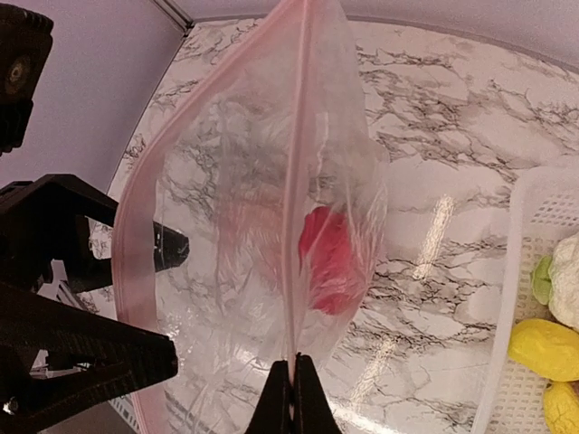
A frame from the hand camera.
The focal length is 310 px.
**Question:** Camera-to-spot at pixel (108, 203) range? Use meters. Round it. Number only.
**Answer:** 0.15

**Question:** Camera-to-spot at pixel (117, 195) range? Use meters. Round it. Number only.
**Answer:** 0.60

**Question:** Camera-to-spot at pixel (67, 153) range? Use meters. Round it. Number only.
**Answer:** 0.56

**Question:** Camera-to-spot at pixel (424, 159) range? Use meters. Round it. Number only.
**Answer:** 0.36

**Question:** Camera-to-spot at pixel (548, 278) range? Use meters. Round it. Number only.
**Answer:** 0.23

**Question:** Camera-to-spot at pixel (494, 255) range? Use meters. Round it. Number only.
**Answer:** 0.30

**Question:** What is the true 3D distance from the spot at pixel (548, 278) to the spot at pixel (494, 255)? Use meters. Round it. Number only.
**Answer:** 0.08

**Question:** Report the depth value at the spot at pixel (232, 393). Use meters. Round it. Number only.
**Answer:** 0.38

